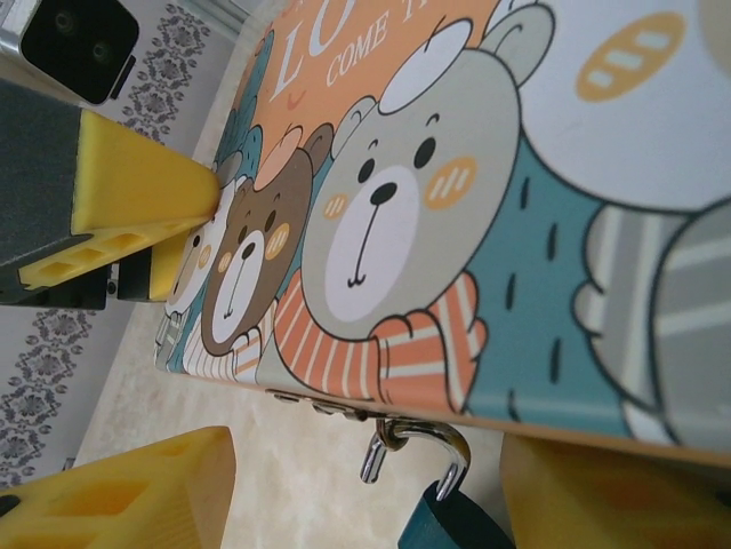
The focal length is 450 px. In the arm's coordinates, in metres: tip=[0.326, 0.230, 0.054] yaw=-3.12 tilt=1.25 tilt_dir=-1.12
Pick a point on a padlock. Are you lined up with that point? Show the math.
Padlock: pixel (451, 528)
Where the gripper would land if lowered vertically: (447, 463)
Offset right in the image ≈ -0.001 m
Offset up in the image ≈ -0.013 m
Image right, in the arm's axes = (cos(yaw), sin(yaw)) = (cos(-3.12), sin(-3.12)) = (-1.000, -0.022)
Image up, in the arm's axes = (-sin(yaw), cos(yaw)) = (0.022, -1.000)
Move = offset right × image right + offset up × image up = -0.001 × (-1.000, -0.022) + (-0.013) × (0.022, -1.000) = (0.001, 0.013) m
New position = tip + move = (0.326, 0.230) + (0.001, 0.013) = (0.327, 0.243) m
Length of the move = √(0.001² + 0.013²) = 0.013 m
Lined up (within 0.02 m)? 0.013 < 0.02, so yes
